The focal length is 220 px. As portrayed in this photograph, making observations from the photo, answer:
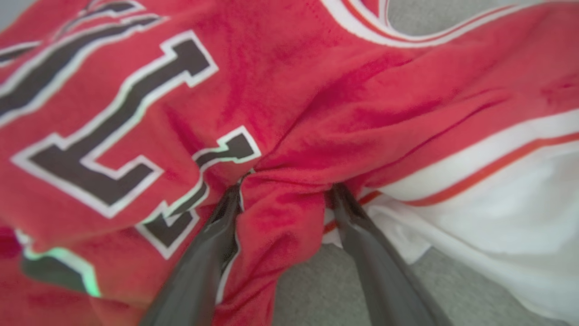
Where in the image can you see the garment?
(316,90)

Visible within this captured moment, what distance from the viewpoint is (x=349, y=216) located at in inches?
3.17

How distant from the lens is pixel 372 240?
0.230ft

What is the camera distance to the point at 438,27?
120 mm
